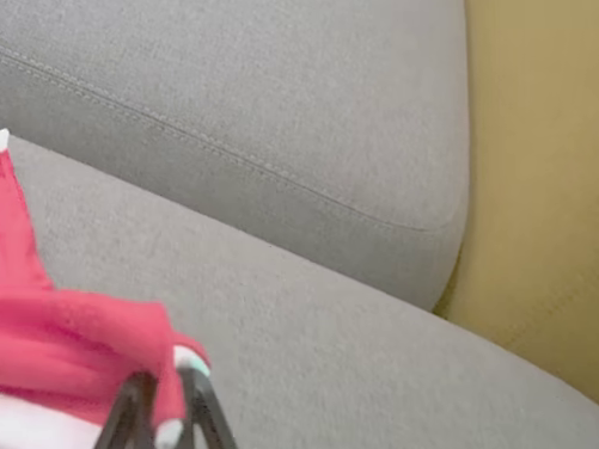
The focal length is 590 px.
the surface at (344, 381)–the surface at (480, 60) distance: 22.1in
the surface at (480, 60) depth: 30.2in
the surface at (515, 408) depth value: 13.8in
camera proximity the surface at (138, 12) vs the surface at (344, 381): The surface at (344, 381)
